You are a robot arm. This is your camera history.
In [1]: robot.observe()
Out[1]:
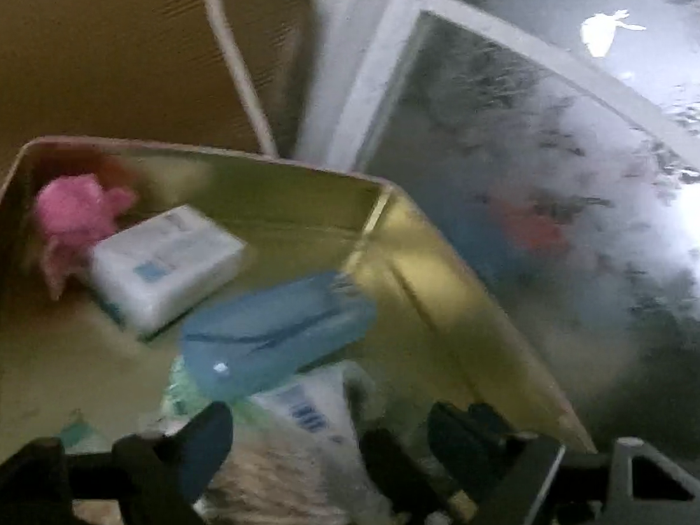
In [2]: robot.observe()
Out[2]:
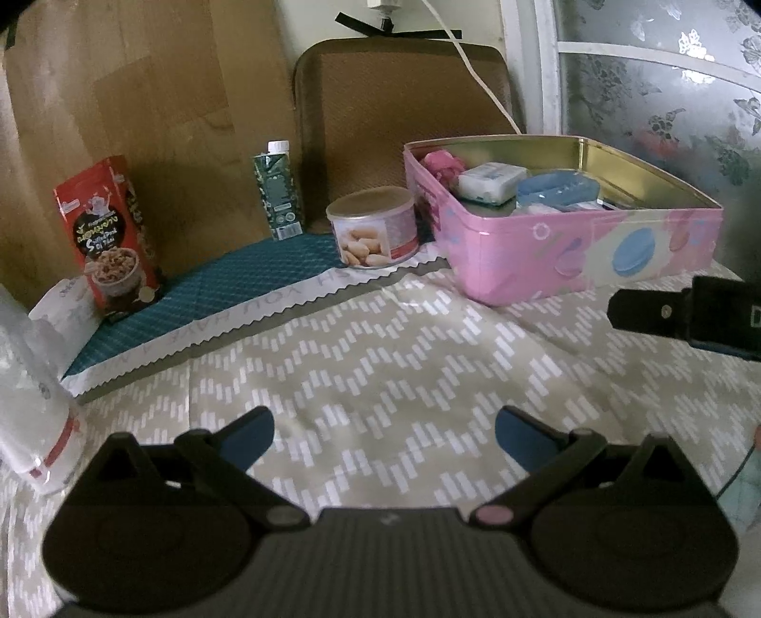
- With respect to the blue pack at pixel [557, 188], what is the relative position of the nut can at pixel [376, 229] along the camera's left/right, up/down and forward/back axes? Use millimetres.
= 200 to the left; 72 down; 49 back
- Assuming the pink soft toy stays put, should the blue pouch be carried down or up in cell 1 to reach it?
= up
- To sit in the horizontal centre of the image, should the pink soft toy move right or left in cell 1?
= right
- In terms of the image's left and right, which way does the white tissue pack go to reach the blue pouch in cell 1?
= right
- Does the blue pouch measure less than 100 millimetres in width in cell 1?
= yes
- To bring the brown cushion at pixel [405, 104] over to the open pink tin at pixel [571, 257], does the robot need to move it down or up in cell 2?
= down
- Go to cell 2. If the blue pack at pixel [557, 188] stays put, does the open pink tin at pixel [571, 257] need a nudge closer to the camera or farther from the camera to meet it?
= farther
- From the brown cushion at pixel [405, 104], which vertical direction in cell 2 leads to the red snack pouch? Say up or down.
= down
